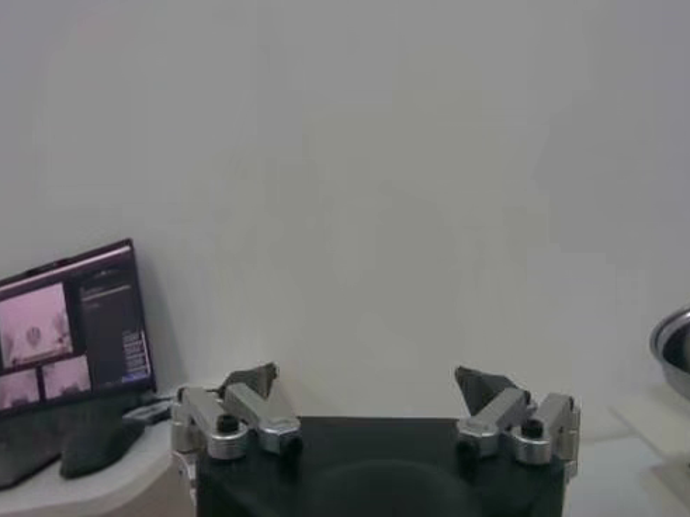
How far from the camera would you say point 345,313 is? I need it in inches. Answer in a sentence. Looking through the camera, point 345,313 is about 27.7in away.
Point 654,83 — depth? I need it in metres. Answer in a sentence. From the viewpoint of this photo, point 654,83 is 0.583m away.
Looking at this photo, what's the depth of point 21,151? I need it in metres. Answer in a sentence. The depth of point 21,151 is 0.833m.
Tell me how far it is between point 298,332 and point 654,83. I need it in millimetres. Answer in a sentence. Measured point to point, point 298,332 and point 654,83 are 595mm apart.
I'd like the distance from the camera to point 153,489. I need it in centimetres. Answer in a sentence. From the viewpoint of this photo, point 153,489 is 51.5cm away.
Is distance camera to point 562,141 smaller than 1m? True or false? True
